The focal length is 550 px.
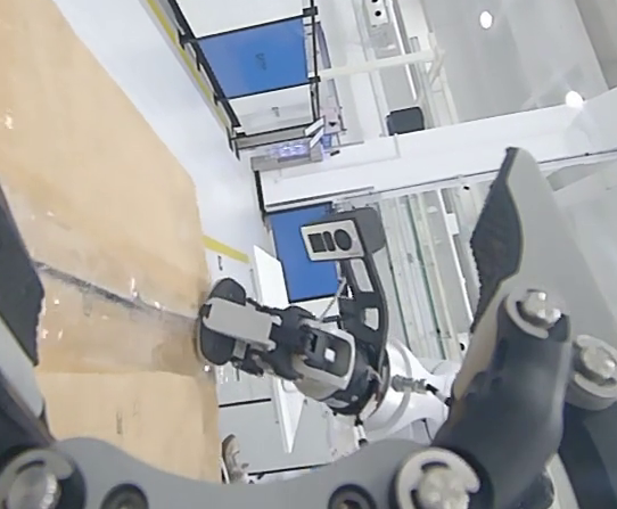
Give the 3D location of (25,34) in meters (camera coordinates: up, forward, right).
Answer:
(0.082, 0.185, -0.108)

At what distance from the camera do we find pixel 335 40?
9169 mm

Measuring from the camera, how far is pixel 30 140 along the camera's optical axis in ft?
0.62

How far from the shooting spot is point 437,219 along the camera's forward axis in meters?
10.14

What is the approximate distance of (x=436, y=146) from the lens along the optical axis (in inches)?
328.13

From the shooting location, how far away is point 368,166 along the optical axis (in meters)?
8.38

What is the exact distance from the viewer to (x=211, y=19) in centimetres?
399.0

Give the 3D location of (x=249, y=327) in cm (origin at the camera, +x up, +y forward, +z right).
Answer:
(-4.9, 39.0, -4.0)

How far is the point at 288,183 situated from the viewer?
8373 mm

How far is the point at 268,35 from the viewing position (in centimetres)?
444.6

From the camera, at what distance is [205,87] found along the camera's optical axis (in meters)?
5.23
